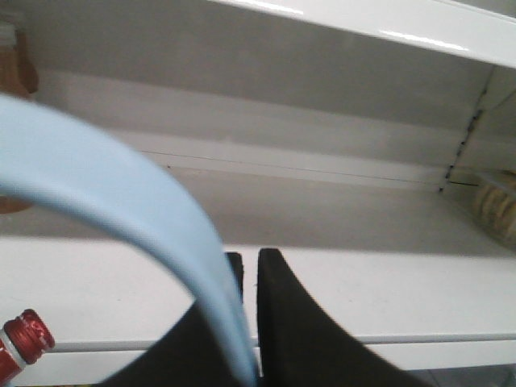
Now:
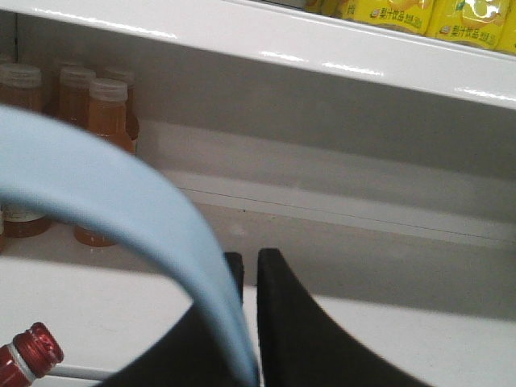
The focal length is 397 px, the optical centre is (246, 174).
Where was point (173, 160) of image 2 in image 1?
[84, 115]
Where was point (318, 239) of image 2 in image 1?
[245, 192]
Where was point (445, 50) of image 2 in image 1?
out of view
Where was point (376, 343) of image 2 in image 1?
hidden
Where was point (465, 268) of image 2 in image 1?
[381, 209]
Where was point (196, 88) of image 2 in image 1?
[103, 32]
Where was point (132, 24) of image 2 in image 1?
out of view
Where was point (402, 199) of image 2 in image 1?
[324, 148]
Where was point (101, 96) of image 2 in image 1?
out of view
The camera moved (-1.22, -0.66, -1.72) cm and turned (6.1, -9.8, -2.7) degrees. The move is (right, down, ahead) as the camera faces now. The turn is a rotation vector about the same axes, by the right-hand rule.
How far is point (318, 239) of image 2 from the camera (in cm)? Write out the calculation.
In image 1: (245, 192)
Lens distortion: small
With the camera's turn undone = (245, 192) rotated by (-6.1, 9.8, 2.7) degrees = (312, 237)
Disparity in x = 312 − 318 = -6 px, too small to triangulate
Depth by eye ≈ 59.5 cm
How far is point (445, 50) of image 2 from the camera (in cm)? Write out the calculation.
In image 1: out of view, so can't triangulate
Depth by eye ≈ 25.4 cm
